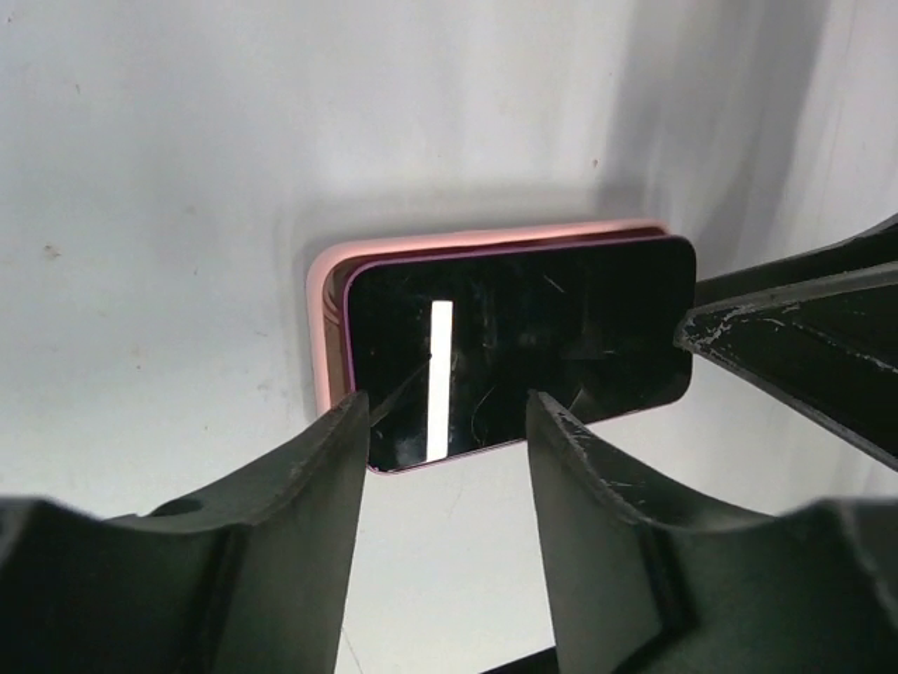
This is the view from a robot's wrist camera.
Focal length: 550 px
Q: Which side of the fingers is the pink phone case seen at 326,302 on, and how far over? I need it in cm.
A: left by 3.6 centimeters
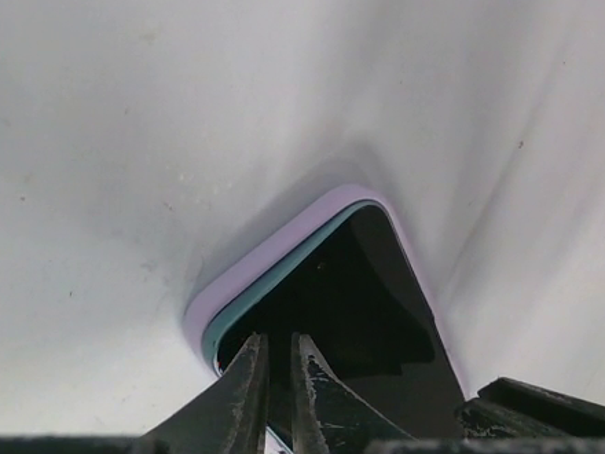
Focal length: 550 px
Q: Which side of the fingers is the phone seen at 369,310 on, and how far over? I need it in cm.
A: right by 3.2 centimeters
